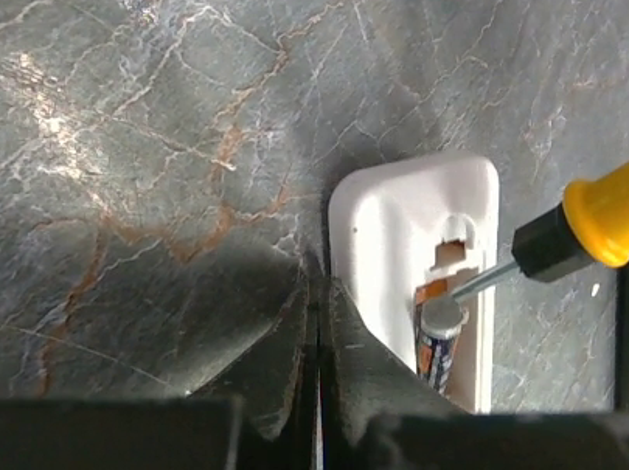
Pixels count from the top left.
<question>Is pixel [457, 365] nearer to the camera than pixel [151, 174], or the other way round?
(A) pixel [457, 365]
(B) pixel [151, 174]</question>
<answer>(B)</answer>
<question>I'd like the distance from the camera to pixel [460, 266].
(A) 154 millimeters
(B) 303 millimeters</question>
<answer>(A)</answer>
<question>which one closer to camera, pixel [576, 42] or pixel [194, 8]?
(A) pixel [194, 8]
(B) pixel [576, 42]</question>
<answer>(A)</answer>
